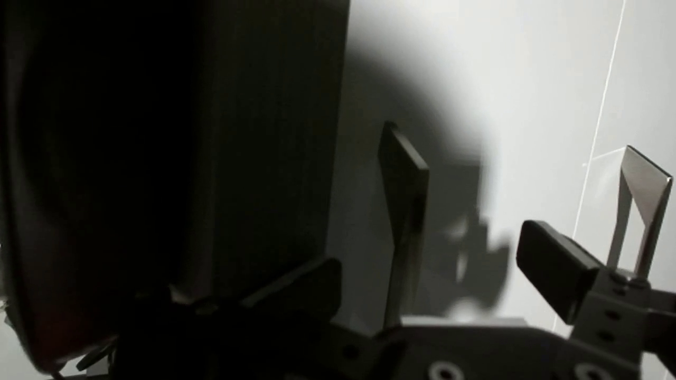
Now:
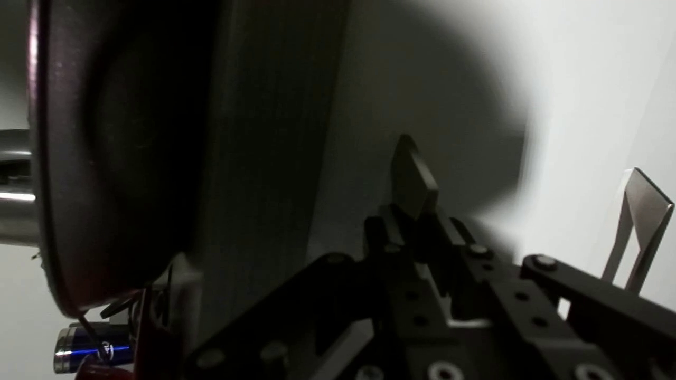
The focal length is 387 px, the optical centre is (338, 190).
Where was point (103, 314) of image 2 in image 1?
[80, 366]
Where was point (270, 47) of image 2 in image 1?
[268, 34]
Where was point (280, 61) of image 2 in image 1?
[280, 49]
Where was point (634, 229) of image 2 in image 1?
[634, 209]
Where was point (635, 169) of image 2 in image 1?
[627, 147]
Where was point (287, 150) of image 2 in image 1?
[294, 150]
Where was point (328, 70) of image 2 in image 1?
[332, 57]
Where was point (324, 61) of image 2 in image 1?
[326, 47]
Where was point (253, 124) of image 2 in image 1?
[255, 123]
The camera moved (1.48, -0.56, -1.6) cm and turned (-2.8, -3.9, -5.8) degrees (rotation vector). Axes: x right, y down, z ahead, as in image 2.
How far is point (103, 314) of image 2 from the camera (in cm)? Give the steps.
Same point in image 1: (80, 366)
Lens distortion: small
With the camera's turn undone = (80, 366) rotated by (2.8, 3.9, 5.8) degrees = (106, 313)
Disparity in x = 106 - 103 = 3 px, too small to triangulate
Depth: about 63.0 cm
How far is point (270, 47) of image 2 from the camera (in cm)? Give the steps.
Same point in image 1: (268, 34)
Lens distortion: small
With the camera's turn undone = (268, 34) rotated by (2.8, 3.9, 5.8) degrees = (311, 8)
Disparity in x = 311 - 270 = 41 px
Pixels from centre = 311 - 338 = -27 px
Depth = (focal length * move right - pixels from centre * move ahead) / disparity = (387 * 1.48 - (-27) * (-1.6)) / 41 = (572.76 - 43.2) / 41 = 529.56 / 41 = 12.9 cm
